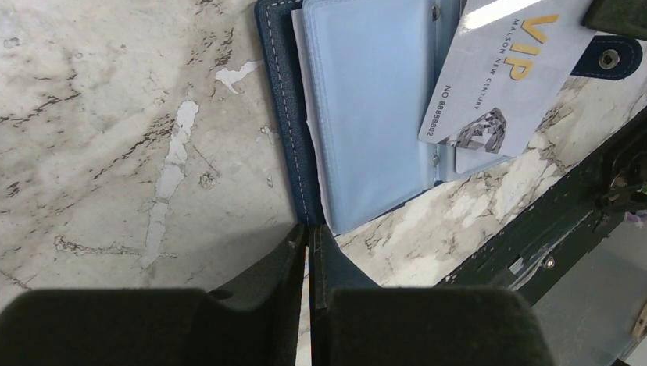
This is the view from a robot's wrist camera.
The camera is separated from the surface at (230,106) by 12.2 centimeters.
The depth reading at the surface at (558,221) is 28.9 centimeters.
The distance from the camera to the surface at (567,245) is 31.1 centimeters.
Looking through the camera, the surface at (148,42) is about 10.3 centimeters away.
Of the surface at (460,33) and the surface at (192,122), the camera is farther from the surface at (460,33).
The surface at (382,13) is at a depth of 12.8 centimeters.
